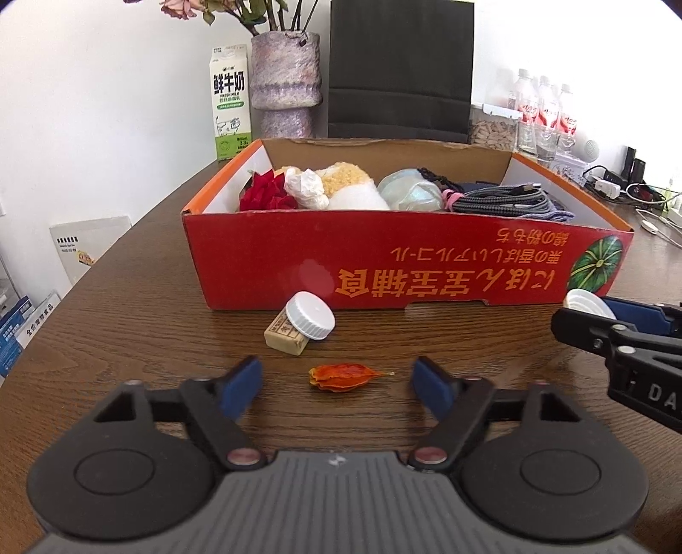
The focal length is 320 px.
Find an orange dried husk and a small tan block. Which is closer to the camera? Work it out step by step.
Orange dried husk: pixel (343, 376), depth ≈ 14.8 cm
Small tan block: pixel (284, 338), depth ≈ 17.0 cm
Comparison: 14.8 < 17.0
Closer: orange dried husk
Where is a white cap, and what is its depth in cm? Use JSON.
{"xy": [310, 316], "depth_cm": 17.1}
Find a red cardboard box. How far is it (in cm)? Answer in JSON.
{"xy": [384, 264], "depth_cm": 18.0}
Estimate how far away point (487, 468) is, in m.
0.051
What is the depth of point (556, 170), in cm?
50.0
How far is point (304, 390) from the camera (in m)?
0.157
